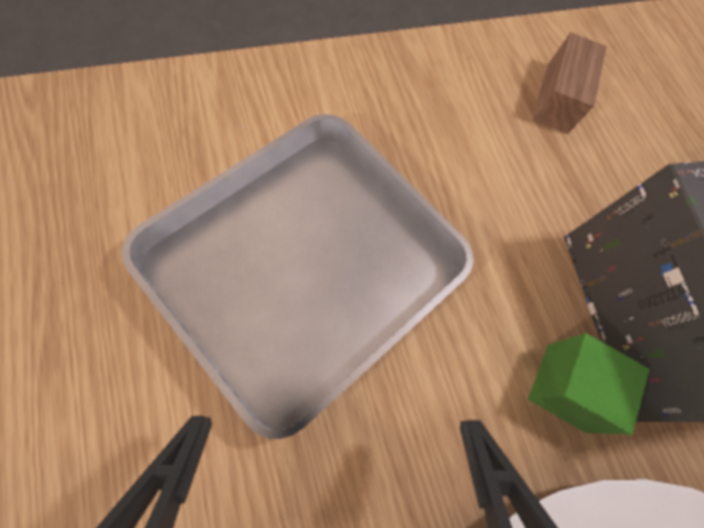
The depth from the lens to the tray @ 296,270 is 19.5 centimeters.
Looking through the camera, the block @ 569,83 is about 23.1 centimeters away.
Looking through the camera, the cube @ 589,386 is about 16.6 centimeters away.
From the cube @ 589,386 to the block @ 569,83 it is 16.4 centimeters.
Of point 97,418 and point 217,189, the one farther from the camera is point 217,189.
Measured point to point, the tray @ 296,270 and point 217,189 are 5.3 centimeters apart.
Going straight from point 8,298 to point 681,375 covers 28.0 centimeters.
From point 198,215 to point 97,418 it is 9.6 centimeters.
